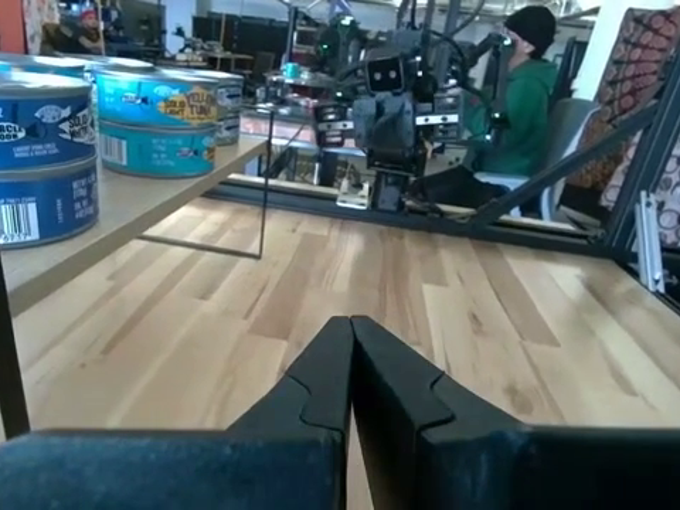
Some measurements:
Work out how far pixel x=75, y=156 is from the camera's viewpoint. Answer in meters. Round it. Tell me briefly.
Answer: The camera's distance to pixel x=75, y=156 comes out to 0.20 m.
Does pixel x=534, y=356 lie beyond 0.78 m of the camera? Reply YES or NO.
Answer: NO
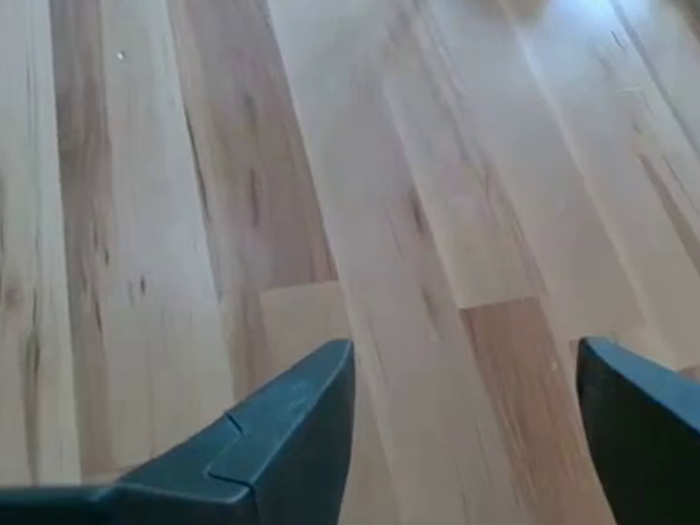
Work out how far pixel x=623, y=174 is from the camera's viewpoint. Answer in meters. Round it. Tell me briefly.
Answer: The camera's distance to pixel x=623, y=174 comes out to 0.29 m.
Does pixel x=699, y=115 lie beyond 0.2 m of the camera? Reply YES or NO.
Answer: YES
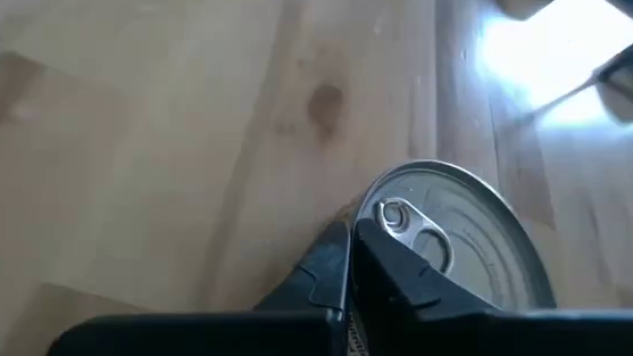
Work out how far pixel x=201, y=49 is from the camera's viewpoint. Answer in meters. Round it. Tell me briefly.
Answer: The camera's distance to pixel x=201, y=49 comes out to 0.15 m.
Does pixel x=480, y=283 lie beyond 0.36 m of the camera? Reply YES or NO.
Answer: NO
